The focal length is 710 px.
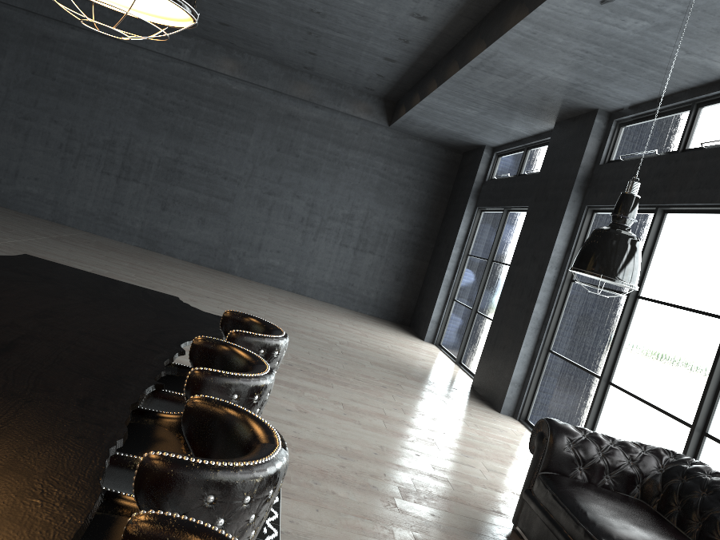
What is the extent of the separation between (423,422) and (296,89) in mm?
8990

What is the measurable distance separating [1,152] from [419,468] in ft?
39.0

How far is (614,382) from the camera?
6.82 m

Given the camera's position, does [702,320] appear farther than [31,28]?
No

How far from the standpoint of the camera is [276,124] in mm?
14320

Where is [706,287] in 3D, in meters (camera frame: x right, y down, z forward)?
(2.83, 0.14, 5.85)

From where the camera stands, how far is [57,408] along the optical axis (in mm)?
1841

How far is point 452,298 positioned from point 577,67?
6562 millimetres

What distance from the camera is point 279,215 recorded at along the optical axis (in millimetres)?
14472

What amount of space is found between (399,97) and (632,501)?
10.5 meters

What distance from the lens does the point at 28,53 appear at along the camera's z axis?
13.7m

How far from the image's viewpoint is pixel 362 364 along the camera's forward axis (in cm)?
901

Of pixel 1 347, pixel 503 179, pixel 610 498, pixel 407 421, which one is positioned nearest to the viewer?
pixel 1 347

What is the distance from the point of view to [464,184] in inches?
545

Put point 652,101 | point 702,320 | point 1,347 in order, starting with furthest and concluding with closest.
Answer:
point 652,101, point 702,320, point 1,347

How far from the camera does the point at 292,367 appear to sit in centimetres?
757

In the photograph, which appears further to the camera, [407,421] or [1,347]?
[407,421]

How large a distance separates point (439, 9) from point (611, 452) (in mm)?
5560

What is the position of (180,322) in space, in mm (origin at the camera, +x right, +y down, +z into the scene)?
(-872, 255, 3433)

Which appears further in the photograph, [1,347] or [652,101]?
[652,101]

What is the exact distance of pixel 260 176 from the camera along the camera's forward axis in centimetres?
1437

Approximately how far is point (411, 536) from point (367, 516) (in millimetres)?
284

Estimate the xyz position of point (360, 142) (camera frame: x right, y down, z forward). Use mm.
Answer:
(-2, -2614, 14525)
